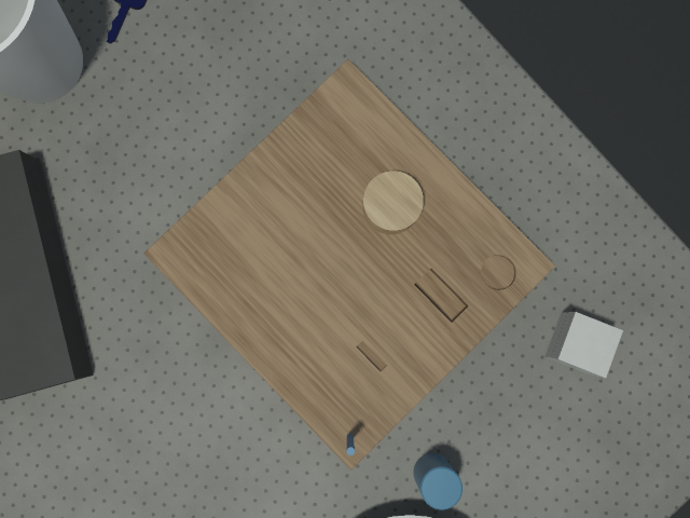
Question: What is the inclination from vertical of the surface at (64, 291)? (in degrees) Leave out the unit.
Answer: 0

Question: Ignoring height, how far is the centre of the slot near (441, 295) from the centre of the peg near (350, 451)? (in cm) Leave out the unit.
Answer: 10

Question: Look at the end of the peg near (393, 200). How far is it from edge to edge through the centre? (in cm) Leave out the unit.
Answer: 4

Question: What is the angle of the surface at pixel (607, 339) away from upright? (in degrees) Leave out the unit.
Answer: 90

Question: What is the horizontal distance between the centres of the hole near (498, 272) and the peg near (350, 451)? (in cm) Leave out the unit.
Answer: 14

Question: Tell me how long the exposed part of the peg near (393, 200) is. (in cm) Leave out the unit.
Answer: 2

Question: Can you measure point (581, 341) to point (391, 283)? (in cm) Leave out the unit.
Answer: 12

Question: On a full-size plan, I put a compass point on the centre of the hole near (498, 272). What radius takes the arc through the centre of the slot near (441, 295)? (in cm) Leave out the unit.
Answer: 4

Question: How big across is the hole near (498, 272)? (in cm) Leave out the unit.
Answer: 2

